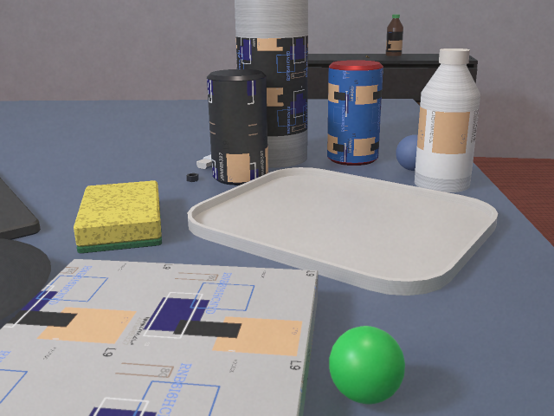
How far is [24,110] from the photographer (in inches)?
42.11

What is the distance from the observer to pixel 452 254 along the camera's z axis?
457 mm

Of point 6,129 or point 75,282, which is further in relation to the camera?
point 6,129

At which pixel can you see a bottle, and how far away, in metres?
(447, 125), 0.579 metres

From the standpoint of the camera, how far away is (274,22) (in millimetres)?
637

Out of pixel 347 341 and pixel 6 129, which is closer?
pixel 347 341

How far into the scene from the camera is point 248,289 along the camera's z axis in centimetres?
36.9

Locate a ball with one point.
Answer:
(367, 365)

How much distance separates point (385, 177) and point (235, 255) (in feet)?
0.853

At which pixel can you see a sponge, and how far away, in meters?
(119, 217), 0.482 meters

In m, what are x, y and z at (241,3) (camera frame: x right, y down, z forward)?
(-0.040, -0.236, 0.644)

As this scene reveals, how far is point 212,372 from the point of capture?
11.36 inches

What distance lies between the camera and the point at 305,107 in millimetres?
699

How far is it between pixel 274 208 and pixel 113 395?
0.311m

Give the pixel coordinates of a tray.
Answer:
(350, 228)

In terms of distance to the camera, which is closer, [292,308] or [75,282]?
[292,308]

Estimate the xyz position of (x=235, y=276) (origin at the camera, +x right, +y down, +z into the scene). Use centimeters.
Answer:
(-2.8, 4.7, 38.5)

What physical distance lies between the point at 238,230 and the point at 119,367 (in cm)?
23.1

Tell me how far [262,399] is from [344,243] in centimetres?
23.0

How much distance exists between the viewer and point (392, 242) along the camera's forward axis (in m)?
0.481

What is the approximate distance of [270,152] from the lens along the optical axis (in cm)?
69.2
